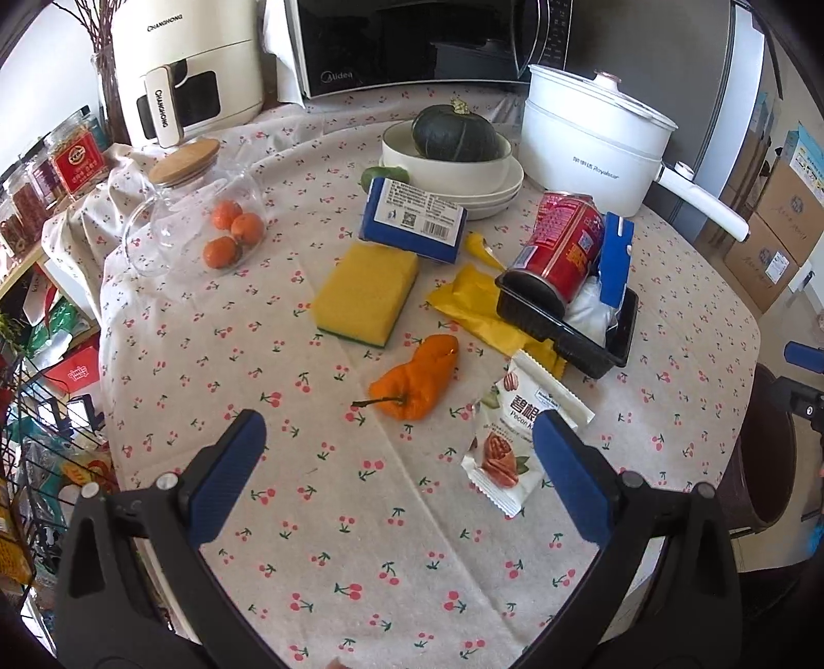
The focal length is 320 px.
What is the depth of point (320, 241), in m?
0.312
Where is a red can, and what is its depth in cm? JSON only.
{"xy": [561, 252], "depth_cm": 17.6}
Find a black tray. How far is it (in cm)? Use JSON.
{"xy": [612, 340], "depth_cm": 19.1}
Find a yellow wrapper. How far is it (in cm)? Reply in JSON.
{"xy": [474, 304], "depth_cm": 25.0}
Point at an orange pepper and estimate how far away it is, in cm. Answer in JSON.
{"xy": [417, 381], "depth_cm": 19.5}
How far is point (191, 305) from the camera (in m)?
0.264
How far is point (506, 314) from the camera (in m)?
0.221
